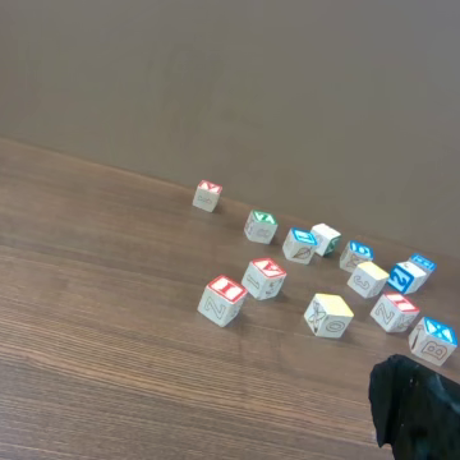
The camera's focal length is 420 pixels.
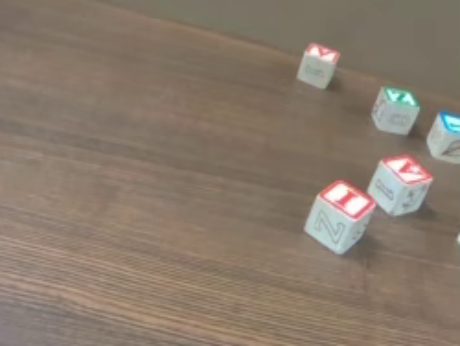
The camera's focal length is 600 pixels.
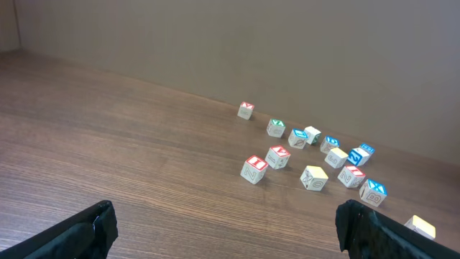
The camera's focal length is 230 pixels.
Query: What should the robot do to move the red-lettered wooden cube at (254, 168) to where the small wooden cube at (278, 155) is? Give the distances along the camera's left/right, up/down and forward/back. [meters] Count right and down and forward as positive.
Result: (0.048, -0.014, 0.051)
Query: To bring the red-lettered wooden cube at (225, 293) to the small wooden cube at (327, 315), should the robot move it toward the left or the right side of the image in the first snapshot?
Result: right
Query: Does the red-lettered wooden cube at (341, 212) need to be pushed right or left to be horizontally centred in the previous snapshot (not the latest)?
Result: left
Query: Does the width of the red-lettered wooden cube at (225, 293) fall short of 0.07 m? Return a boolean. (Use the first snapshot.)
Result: true
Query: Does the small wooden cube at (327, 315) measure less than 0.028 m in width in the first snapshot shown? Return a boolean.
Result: false
